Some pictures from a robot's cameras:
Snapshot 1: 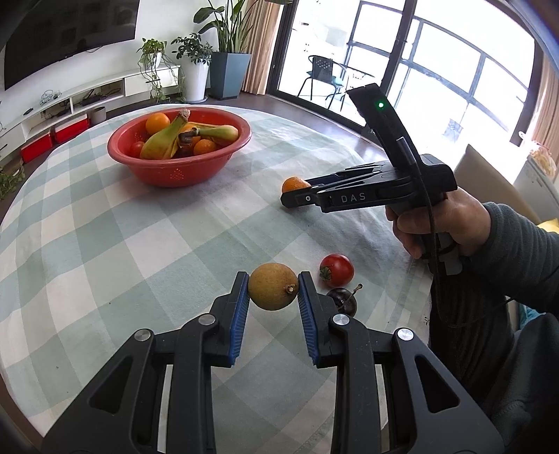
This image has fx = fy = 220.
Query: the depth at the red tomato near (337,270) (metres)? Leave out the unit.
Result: 0.175
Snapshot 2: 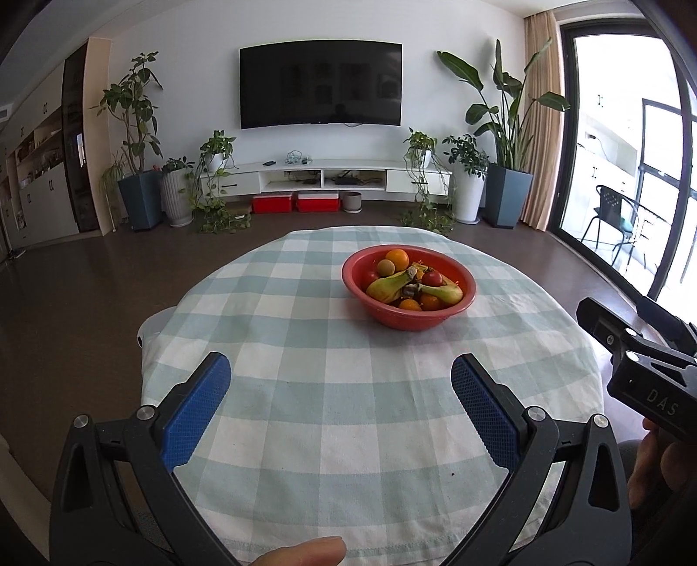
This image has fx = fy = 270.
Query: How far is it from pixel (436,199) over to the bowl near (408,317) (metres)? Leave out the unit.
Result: 1.977
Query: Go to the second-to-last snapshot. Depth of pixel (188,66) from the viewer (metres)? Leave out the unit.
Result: 1.491
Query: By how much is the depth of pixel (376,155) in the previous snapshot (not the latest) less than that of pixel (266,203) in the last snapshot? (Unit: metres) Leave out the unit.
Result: 0.431
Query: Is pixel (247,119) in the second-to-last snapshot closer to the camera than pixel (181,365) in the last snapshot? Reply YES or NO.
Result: NO.
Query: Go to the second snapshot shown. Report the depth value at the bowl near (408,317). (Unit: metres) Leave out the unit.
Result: 0.294
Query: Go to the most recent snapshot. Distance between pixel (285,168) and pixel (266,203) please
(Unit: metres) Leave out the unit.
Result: 0.380
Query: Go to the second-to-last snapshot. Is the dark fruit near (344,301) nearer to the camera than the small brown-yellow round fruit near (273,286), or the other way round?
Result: small brown-yellow round fruit
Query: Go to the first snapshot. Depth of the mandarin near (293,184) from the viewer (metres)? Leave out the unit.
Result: 0.243
